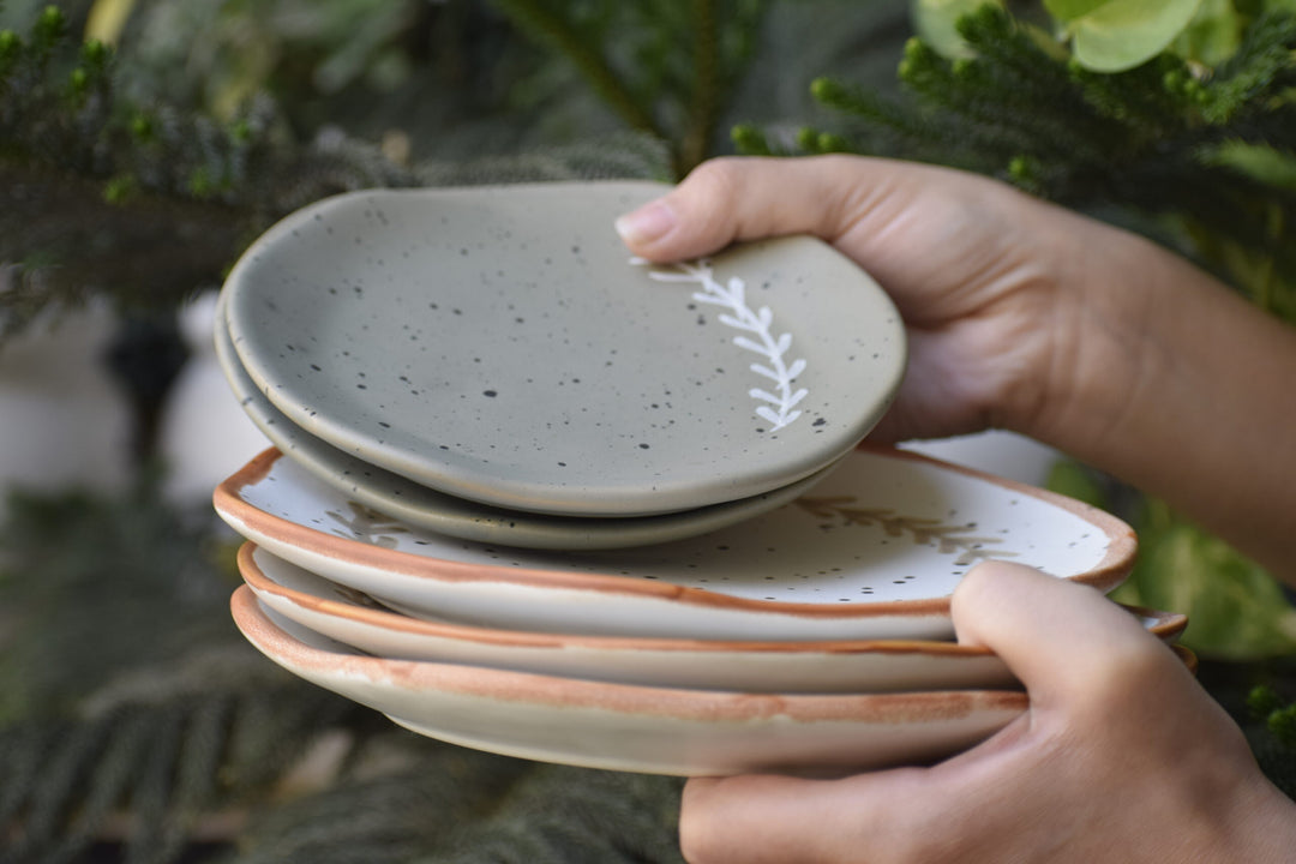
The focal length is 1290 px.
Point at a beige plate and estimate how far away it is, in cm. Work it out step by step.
Position in the image: (639, 715)
Edges: (244, 631), (1189, 664)
Size in pixels = sqrt((1189 - 244)^2 + (664 - 631)^2) = 946 px
True size: about 20.3 cm
Distance from the camera = focal length * true size / size in pixels = 1290 * 20.3 / 946 = 27.7 cm
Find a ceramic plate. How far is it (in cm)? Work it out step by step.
Position in the image: (634, 653)
Edges: (252, 588), (1179, 634)
Size in pixels = sqrt((1179 - 252)^2 + (634 - 588)^2) = 928 px
True size: about 19.9 cm
Distance from the camera = focal length * true size / size in pixels = 1290 * 19.9 / 928 = 27.7 cm
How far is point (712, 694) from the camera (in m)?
0.27
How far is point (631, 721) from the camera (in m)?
0.27
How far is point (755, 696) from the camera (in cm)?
27.0
